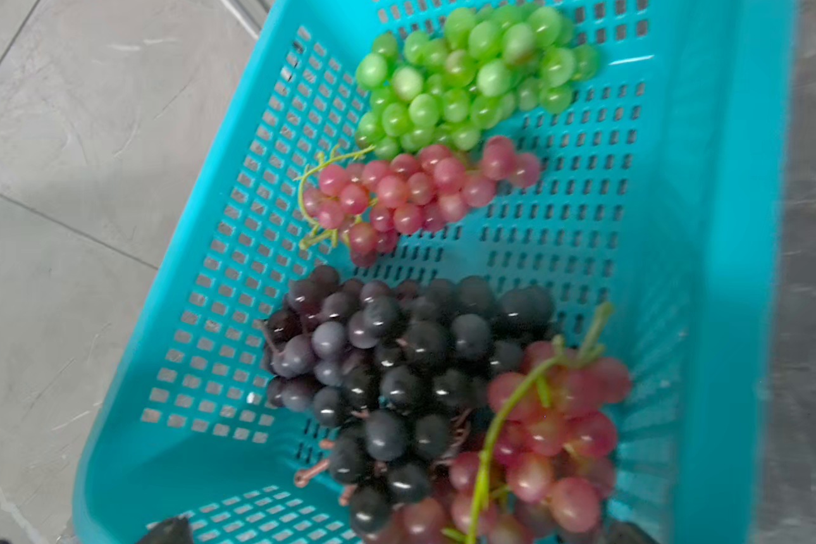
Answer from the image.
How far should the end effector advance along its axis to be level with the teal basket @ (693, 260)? about 4 centimeters
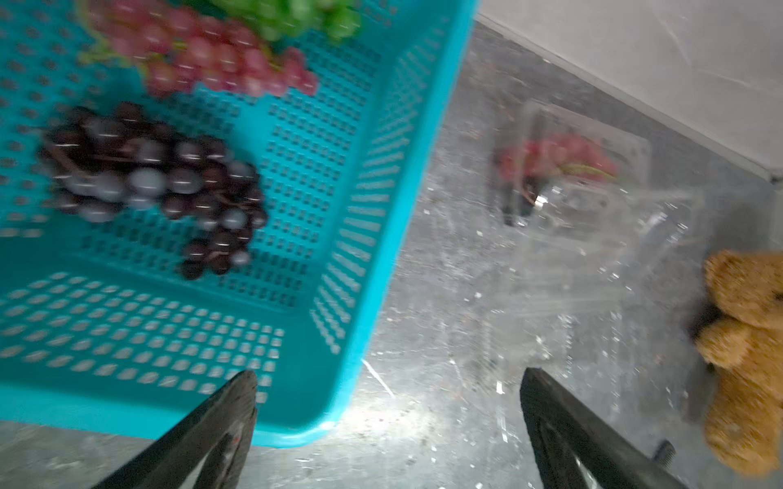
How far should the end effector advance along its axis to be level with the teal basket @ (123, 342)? about 6 centimeters
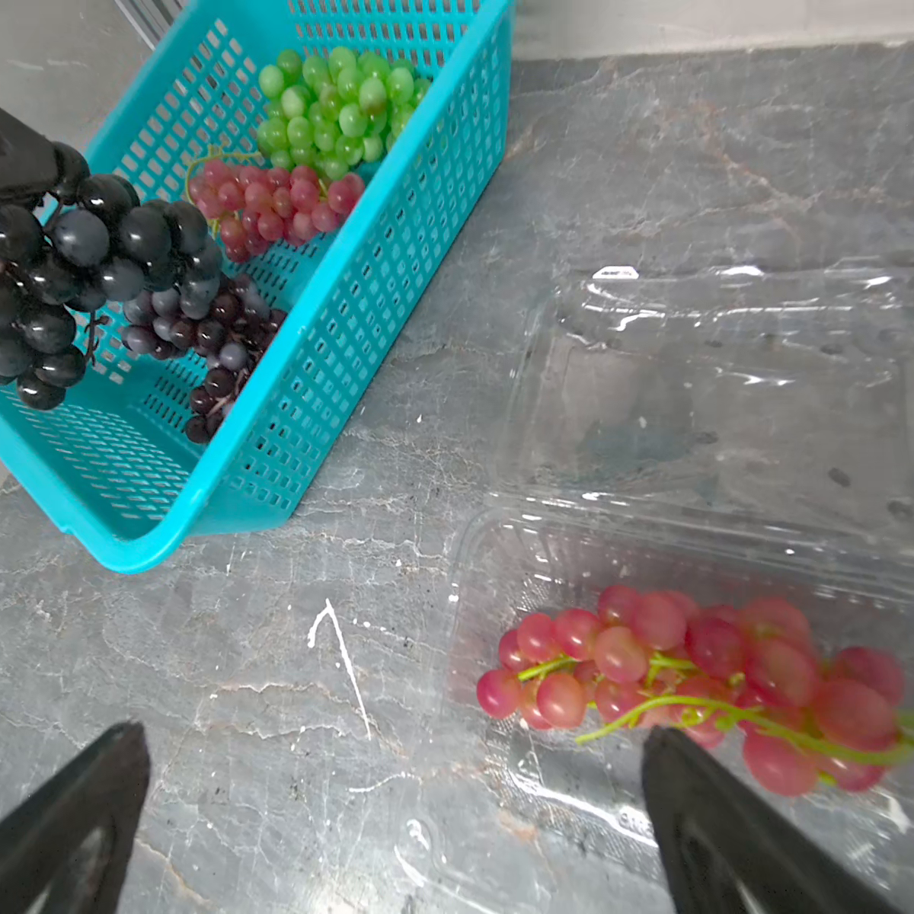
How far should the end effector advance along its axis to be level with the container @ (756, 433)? about 15 centimeters
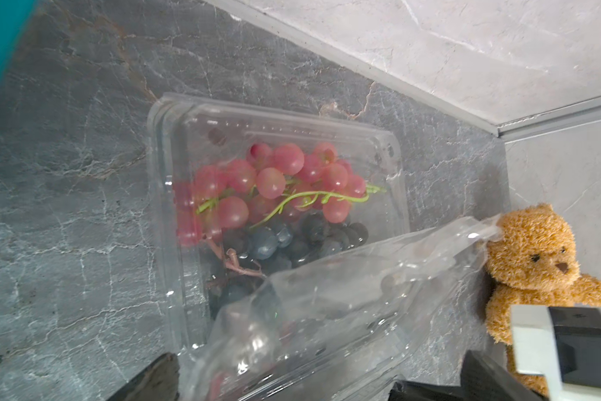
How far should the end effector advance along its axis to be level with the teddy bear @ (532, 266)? about 27 centimeters
